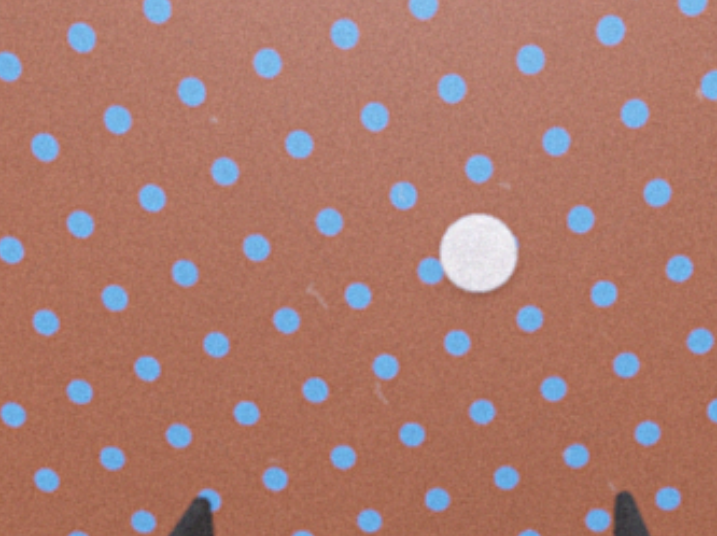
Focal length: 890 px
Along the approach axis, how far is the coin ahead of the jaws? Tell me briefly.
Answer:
I'd say 10.7 centimeters.
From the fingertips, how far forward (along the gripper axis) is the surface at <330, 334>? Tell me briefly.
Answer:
About 11.0 centimeters along the axis.
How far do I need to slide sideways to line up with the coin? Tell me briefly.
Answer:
Just about 1.4 centimeters right.
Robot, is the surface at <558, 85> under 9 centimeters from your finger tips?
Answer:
No
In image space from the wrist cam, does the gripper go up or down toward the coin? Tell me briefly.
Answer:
Needs to go up.
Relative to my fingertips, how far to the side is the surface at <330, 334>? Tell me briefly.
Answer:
Roughly 3.1 centimeters left.
